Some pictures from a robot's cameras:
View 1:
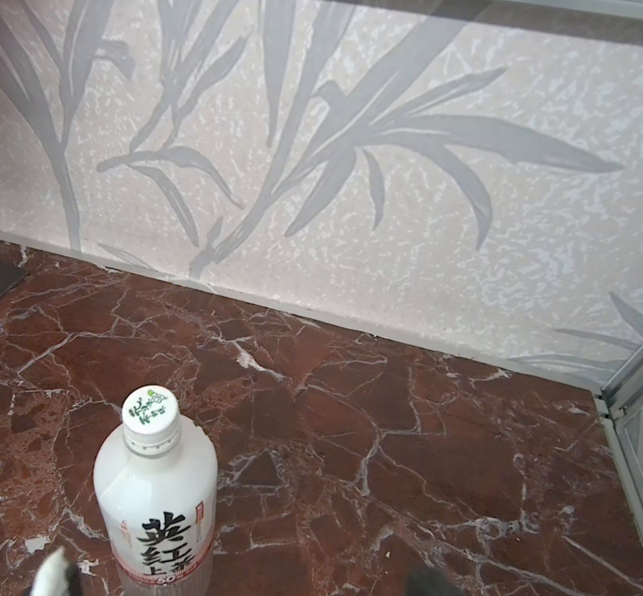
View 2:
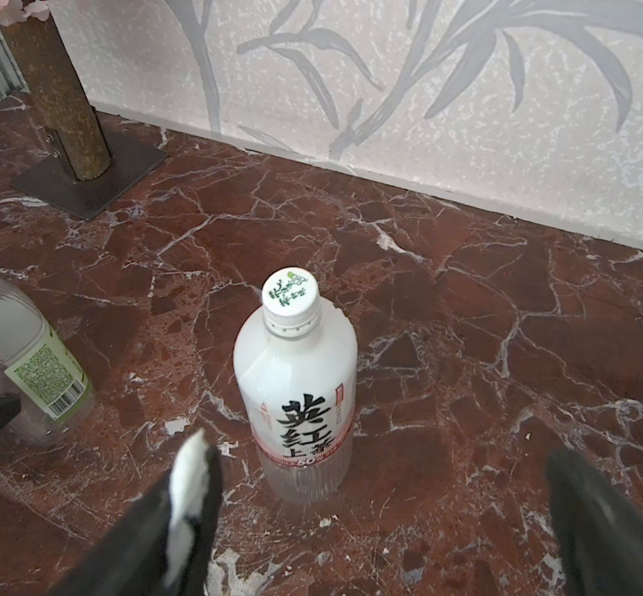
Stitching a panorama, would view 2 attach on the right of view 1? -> No.
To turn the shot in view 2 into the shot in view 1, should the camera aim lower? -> No.
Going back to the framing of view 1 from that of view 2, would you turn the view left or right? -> Right.
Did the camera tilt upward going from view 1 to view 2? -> No.
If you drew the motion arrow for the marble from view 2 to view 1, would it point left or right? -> Left.
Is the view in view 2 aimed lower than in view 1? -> Yes.
